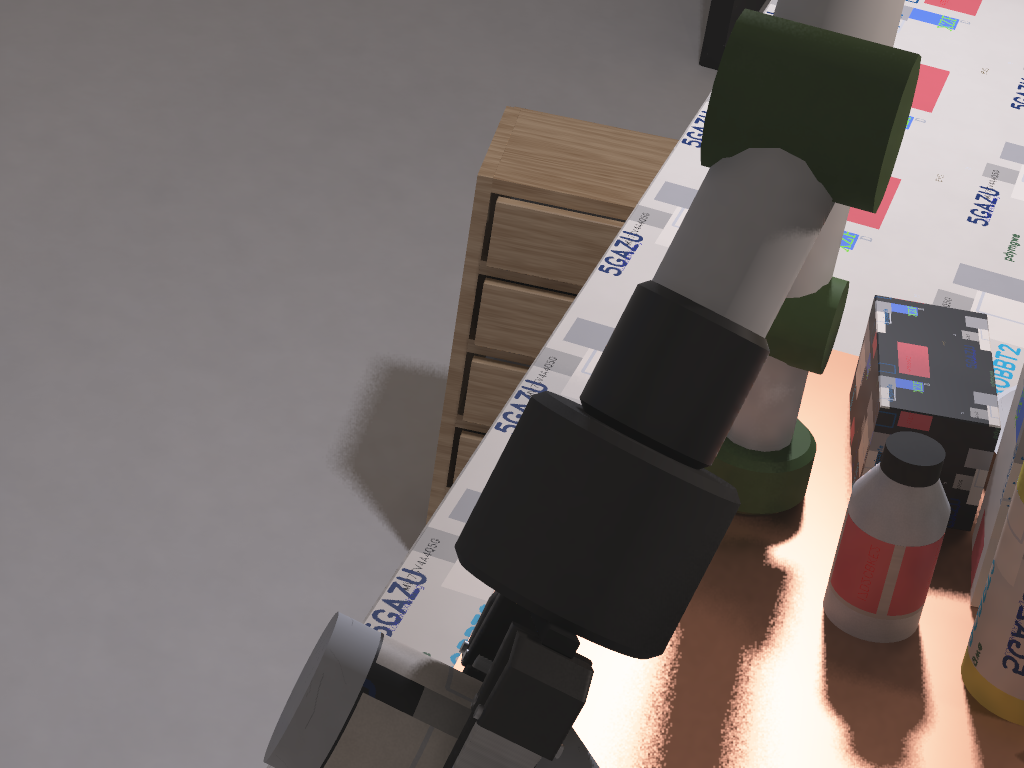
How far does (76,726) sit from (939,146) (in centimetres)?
107.7

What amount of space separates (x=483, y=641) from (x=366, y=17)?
3106 millimetres

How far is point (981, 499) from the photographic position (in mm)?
1368

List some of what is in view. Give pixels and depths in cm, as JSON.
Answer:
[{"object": "bottle", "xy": [890, 542], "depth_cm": 121.1}]

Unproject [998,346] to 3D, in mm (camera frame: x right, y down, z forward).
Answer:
(302, -23, 1518)

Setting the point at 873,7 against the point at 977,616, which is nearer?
the point at 873,7

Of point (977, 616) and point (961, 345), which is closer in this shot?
point (977, 616)

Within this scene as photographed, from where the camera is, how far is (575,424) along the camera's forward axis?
0.744 meters

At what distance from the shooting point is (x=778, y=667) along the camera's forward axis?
47.84 inches

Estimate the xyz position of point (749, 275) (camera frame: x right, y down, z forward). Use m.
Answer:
(0.073, -0.033, 0.752)

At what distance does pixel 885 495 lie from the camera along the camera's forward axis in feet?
3.964

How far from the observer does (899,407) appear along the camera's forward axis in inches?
51.34

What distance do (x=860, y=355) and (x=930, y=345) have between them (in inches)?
2.59

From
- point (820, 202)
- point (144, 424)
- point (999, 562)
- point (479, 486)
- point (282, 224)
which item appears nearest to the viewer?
point (820, 202)

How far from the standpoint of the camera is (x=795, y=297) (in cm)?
126.5

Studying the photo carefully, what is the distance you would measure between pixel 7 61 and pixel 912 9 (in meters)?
1.904

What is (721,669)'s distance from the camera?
120.7 cm

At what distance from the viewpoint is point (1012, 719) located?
120.3 cm
